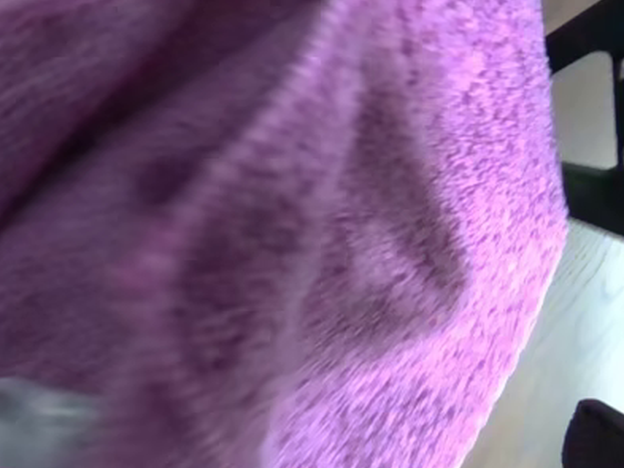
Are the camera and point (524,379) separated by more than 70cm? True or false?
False
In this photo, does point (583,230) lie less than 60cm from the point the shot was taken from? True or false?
True
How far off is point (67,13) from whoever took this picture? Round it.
About 9cm.
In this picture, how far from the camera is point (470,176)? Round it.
Looks like 11cm.
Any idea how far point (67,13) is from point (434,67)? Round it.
Estimated: 6cm.
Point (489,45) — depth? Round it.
Close to 11cm.
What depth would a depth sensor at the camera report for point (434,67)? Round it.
Depth: 10cm.
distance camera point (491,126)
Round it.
Maybe 11cm.
